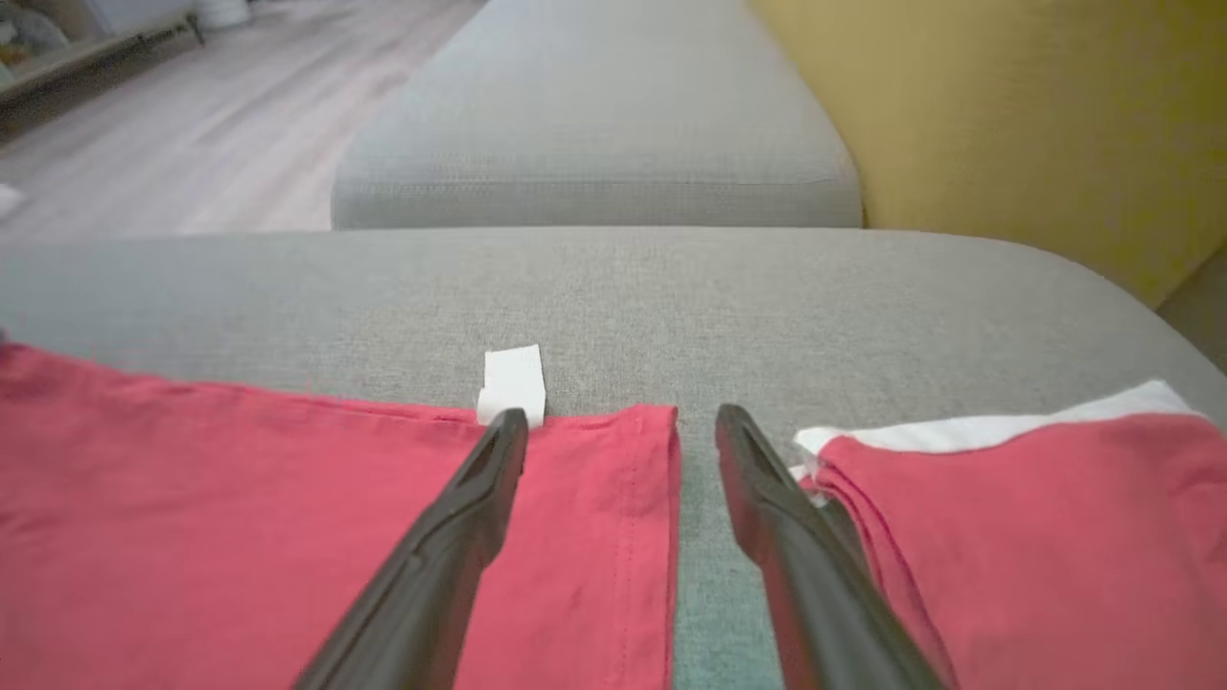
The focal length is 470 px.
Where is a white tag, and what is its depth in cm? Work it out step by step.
Pixel: (513, 379)
Edges: (483, 382), (545, 387)
Apparent span = sqrt((545 - 483)^2 + (387 - 382)^2) = 62 px
Actual span: about 2.7 cm
Depth = focal length * actual span / apparent span = 470 * 2.7 / 62 = 20.5 cm
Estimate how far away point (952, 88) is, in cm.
37.5
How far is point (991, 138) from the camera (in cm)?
36.1
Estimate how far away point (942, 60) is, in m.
0.380
